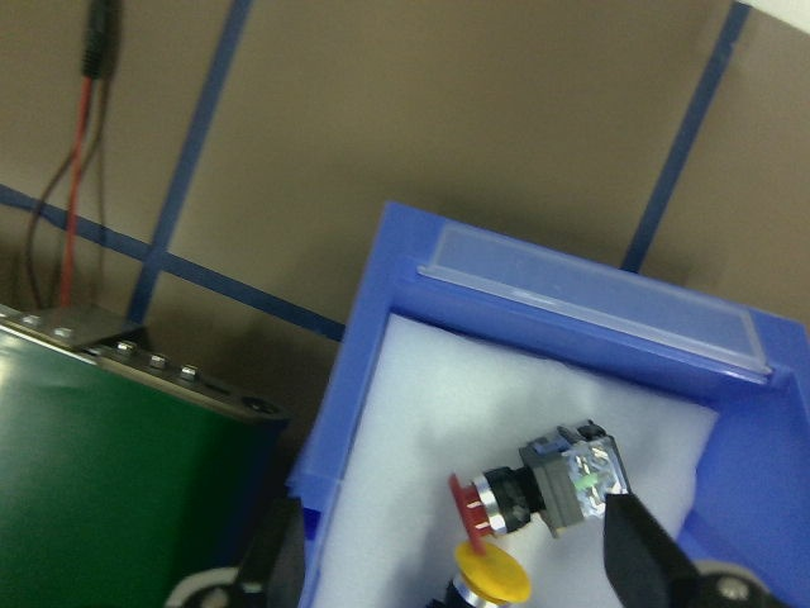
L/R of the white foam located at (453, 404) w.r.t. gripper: Right
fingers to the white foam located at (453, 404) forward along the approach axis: 5.2 inches
